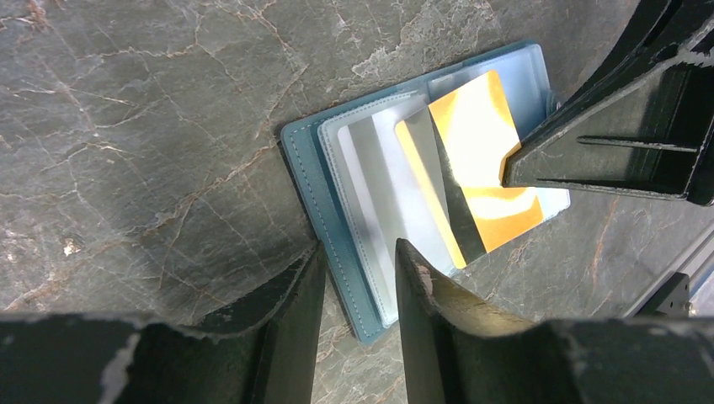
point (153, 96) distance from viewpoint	12 centimetres
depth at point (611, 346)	3 centimetres
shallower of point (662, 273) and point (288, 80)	point (288, 80)
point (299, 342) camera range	9 centimetres
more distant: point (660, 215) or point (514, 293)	point (660, 215)
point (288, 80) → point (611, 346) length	13 centimetres
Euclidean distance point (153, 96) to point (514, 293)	22 centimetres
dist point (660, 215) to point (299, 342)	41 centimetres
